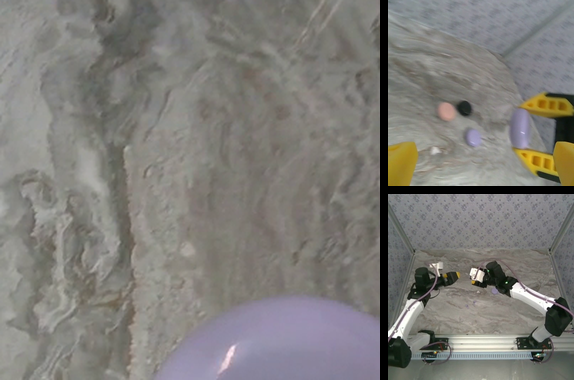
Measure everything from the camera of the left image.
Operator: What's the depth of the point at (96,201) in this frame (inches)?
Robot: I'd say 14.6 inches.
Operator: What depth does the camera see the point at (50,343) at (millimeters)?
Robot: The depth is 313 millimeters.
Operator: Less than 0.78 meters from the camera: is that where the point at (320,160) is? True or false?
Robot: True.
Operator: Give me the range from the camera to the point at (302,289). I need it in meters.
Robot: Depth: 0.385 meters.
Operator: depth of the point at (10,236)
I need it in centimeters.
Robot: Its depth is about 34.0 centimeters.
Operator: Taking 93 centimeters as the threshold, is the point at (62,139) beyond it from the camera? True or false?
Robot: False.
